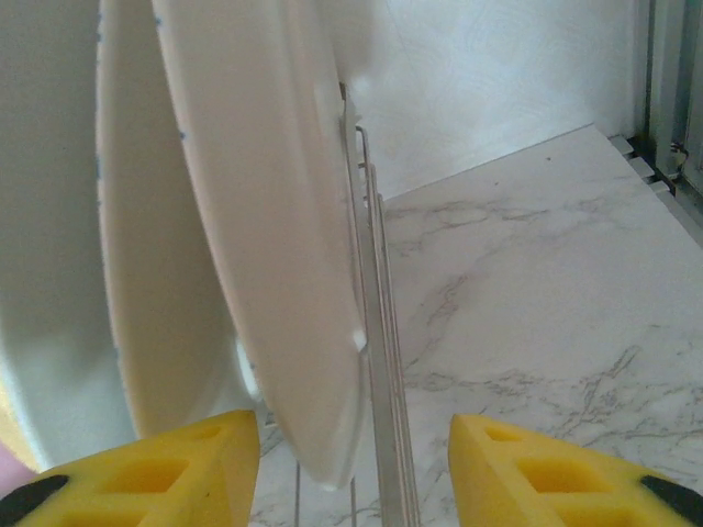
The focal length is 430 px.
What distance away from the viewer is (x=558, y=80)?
30.0cm

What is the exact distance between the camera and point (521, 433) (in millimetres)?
79

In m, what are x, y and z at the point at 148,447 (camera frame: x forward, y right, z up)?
(0.074, -0.035, -0.031)

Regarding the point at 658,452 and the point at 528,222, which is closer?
the point at 658,452

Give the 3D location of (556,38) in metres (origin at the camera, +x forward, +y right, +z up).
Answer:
(0.280, 0.134, 0.149)

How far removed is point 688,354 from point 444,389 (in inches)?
4.55

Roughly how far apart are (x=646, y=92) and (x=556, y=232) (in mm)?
122

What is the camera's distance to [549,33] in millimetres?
277

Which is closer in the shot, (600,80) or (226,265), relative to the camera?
(226,265)

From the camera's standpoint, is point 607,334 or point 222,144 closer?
point 222,144

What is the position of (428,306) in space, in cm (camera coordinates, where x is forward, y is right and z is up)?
(27.9, 5.0, -2.6)

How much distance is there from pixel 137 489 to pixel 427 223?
0.929 ft

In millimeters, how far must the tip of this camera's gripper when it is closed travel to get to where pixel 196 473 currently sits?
37

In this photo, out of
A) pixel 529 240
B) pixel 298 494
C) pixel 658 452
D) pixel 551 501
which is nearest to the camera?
pixel 551 501

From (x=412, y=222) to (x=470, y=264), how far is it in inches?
2.67

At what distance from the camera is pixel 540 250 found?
10.62 inches

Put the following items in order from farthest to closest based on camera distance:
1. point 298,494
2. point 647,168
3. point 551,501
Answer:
point 647,168
point 298,494
point 551,501

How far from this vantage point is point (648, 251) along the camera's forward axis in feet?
0.787

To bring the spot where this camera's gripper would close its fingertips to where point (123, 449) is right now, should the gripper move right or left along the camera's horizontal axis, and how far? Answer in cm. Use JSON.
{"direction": "left", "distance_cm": 3.9}

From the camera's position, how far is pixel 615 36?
11.02 inches

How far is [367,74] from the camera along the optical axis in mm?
293

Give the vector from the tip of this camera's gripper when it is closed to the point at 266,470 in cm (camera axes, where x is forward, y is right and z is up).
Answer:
(15.9, -5.0, -8.3)

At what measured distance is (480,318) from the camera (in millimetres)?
257

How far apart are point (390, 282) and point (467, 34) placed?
0.169 m

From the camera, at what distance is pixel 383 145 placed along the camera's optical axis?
0.331 meters

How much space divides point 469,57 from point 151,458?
29.8 cm

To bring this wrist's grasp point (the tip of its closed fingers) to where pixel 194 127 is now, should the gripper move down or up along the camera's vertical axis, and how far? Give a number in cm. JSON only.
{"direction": "up", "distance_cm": 5.4}
